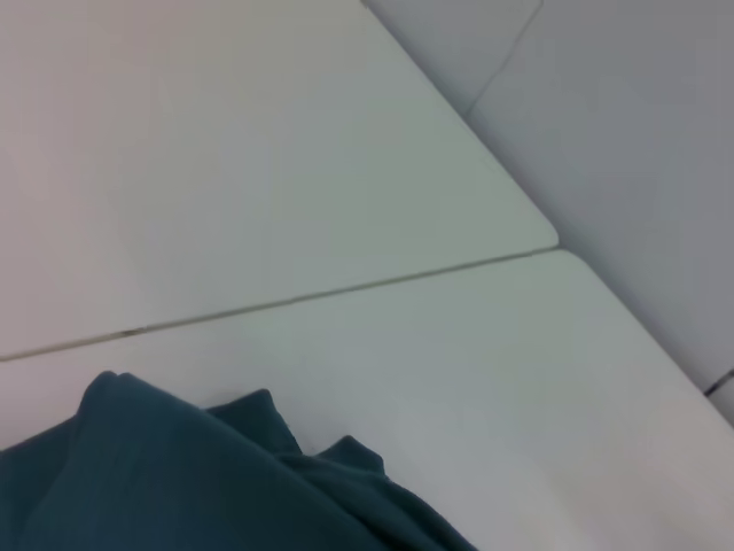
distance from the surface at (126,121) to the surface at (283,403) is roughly twenty-four centimetres
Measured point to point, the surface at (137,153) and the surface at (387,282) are twenty centimetres apart.
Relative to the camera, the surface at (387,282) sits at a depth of fifty-three centimetres.
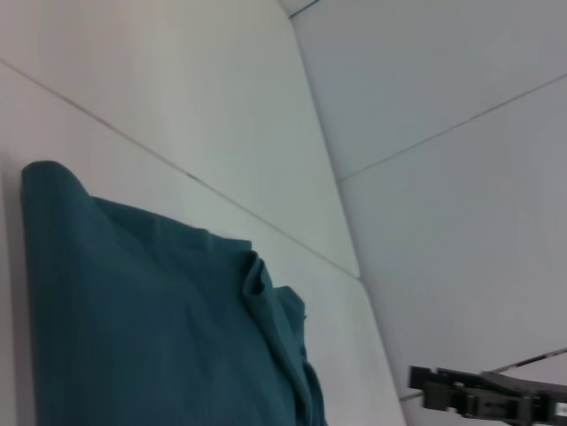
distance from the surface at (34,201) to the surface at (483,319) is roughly sixty-six centimetres
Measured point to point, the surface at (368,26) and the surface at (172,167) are sixty-seven centimetres apart.
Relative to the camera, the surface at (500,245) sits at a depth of eighty centimetres.
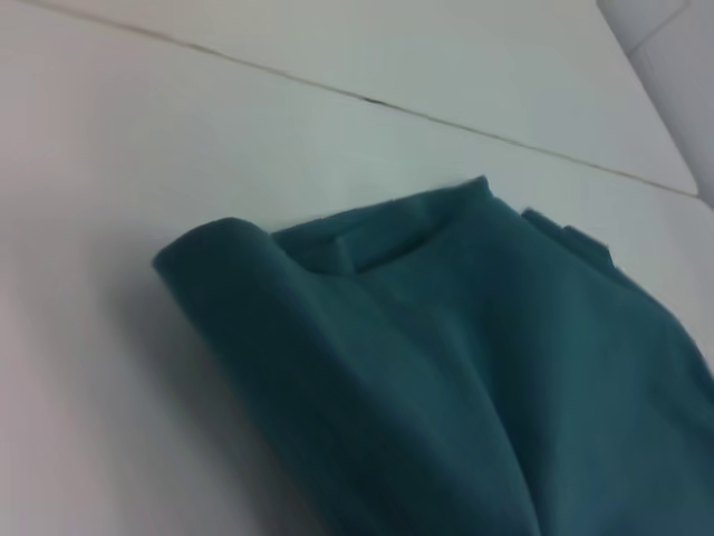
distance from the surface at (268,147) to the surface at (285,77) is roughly five centimetres
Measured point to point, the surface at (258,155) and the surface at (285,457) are fourteen centimetres apart.
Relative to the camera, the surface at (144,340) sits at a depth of twenty-two centimetres.
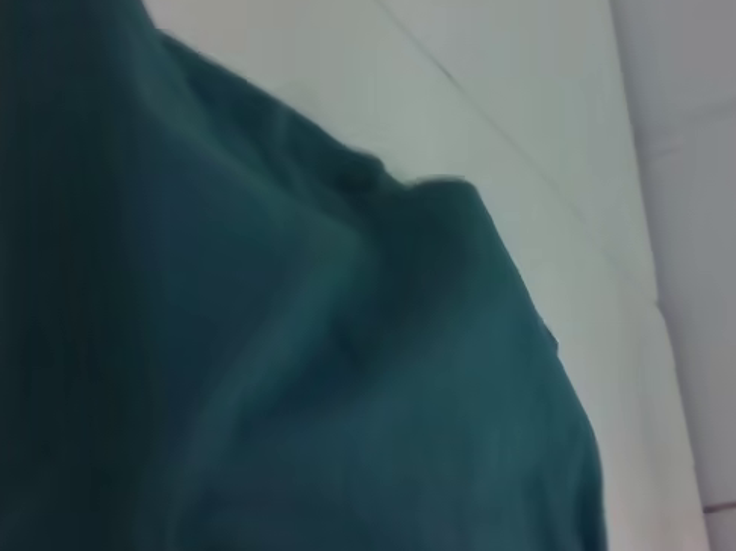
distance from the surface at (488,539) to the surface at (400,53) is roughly twenty-five centimetres
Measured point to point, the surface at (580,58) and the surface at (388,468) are sixty-four centimetres apart.
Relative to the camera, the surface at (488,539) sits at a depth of twenty-eight centimetres.
